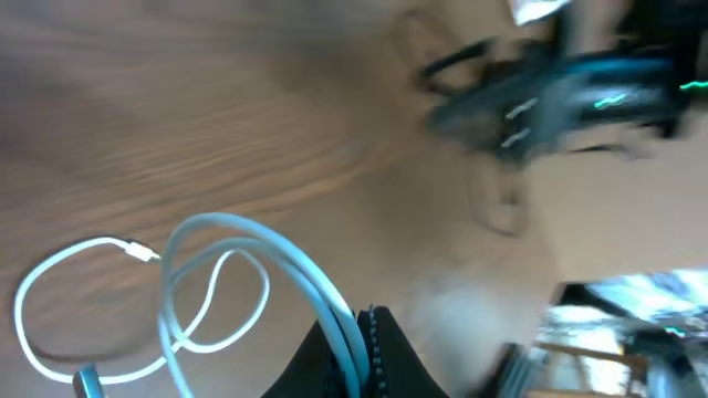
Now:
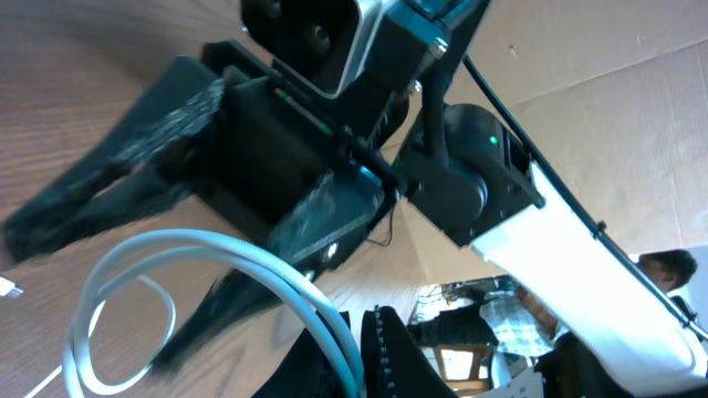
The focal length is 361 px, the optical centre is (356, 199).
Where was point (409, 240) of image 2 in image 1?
[541, 231]
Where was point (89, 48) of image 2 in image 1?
[230, 59]
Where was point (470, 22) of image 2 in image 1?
moved
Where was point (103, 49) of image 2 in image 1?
[241, 58]
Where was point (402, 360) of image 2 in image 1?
on the gripper
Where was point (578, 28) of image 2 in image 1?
out of view
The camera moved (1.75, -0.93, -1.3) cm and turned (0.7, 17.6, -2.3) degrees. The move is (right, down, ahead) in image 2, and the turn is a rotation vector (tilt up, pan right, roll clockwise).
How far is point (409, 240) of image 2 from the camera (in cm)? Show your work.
Match in image 1: (541, 231)
Lens distortion: small
Without the rotation = (541, 231) rotated by (-0.7, -17.6, 2.3) degrees = (415, 237)
Shift in x = 415 - 409 = 6 px, too small to triangulate
Depth by eye ~ 98.0 cm
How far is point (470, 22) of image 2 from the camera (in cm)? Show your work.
Match in image 1: it moved, so can't triangulate
Depth by eye ~ 16.8 cm
